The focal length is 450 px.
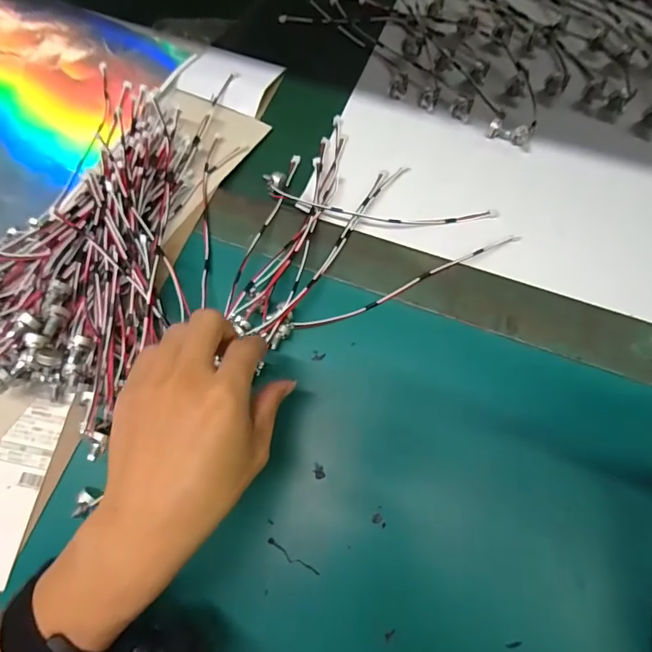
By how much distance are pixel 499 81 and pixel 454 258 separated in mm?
202

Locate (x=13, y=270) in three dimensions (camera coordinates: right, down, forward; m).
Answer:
(-0.240, -0.043, 0.345)

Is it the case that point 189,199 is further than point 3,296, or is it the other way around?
point 189,199

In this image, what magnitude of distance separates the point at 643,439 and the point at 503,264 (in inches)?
6.28

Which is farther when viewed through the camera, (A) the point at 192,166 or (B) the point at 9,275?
(A) the point at 192,166

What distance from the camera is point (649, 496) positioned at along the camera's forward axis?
0.311 metres

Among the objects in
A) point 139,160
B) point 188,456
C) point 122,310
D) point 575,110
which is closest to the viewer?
point 188,456

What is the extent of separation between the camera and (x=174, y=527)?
0.210m

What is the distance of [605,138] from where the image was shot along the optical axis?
1.336 feet

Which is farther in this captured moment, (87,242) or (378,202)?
(378,202)

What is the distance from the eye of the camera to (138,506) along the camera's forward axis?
8.25 inches

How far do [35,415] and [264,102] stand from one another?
0.344m

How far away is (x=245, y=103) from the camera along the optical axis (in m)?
0.435

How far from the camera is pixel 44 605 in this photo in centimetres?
21.3

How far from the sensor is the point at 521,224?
383 mm

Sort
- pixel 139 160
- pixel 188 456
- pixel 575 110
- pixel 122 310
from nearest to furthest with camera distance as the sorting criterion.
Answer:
1. pixel 188 456
2. pixel 122 310
3. pixel 139 160
4. pixel 575 110

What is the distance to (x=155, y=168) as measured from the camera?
1.251ft

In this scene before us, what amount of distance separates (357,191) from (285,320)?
0.457 feet

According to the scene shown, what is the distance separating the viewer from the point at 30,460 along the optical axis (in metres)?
0.337

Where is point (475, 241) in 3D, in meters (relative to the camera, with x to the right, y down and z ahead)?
(0.125, -0.070, 0.373)

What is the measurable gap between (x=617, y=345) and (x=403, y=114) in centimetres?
27.6

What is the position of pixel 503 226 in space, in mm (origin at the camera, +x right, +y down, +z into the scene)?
(151, -85, 381)

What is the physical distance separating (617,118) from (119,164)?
0.445 metres
